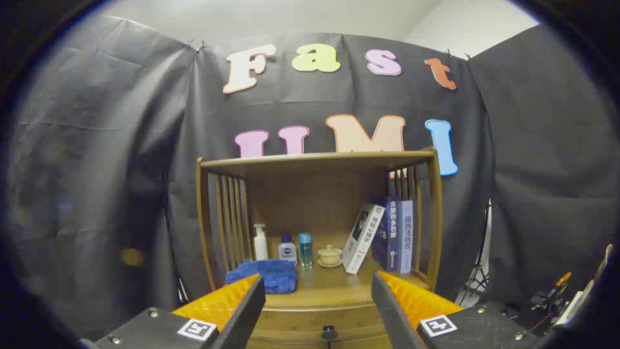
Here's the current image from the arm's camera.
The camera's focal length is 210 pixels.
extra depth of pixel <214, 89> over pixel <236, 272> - 0.425m
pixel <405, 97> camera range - 0.922m
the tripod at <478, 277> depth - 0.902m
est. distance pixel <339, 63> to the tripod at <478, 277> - 1.750m
